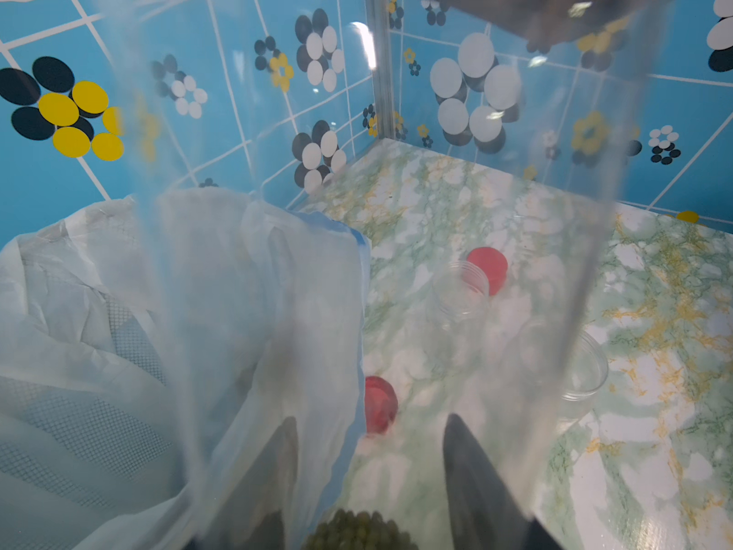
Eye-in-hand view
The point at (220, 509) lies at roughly 0.338 m from the camera.
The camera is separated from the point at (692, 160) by 0.494 m.
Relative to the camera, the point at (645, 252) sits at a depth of 0.480 m.
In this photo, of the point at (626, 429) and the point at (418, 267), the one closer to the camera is the point at (626, 429).
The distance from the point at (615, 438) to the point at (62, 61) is 0.727 m.
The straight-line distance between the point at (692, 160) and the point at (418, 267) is 0.479 m.
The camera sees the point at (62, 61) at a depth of 0.334 m.
